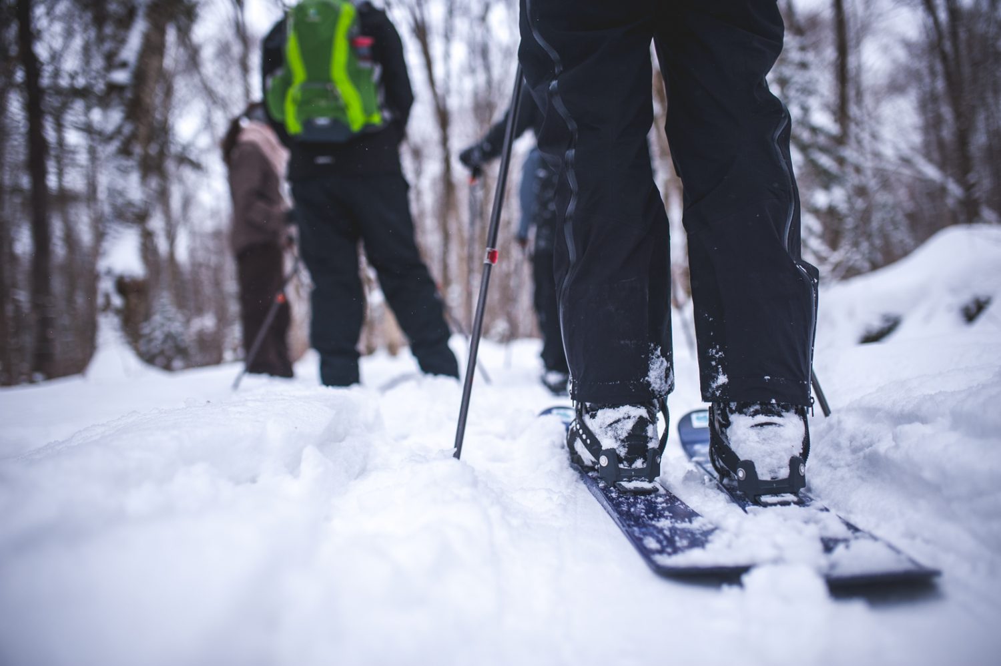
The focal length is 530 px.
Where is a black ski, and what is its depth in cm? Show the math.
Position in the image: (838, 544)
Edge pixels: (678, 432), (928, 580)
Size in pixels = sqrt((928 - 678)^2 + (580 - 432)^2) = 291 px
Real size: about 39.6 cm
Depth = focal length * real size / size in pixels = 530 * 39.6 / 291 = 72.1 cm
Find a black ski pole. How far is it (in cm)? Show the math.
Position in the image: (490, 259)
Edge pixels: (456, 458), (520, 64)
Size in pixels = sqrt((520 - 456)^2 + (458 - 64)^2) = 399 px
Real size: about 90.3 cm
Depth = focal length * real size / size in pixels = 530 * 90.3 / 399 = 119.9 cm
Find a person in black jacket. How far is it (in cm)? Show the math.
Position in the image: (540, 220)
Edge pixels: (522, 88), (564, 392)
Size in pixels = sqrt((564 - 522)^2 + (392 - 88)^2) = 307 px
Real size: about 130.8 cm
Depth = focal length * real size / size in pixels = 530 * 130.8 / 307 = 225.8 cm
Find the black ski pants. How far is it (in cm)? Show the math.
Position in the image: (342, 281)
Edge pixels: (334, 175), (424, 372)
Size in pixels = sqrt((424 - 334)^2 + (372 - 175)^2) = 217 px
Real size: about 77.4 cm
Depth = focal length * real size / size in pixels = 530 * 77.4 / 217 = 189.0 cm
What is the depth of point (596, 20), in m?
0.942
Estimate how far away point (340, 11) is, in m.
1.693
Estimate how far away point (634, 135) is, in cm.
98.7
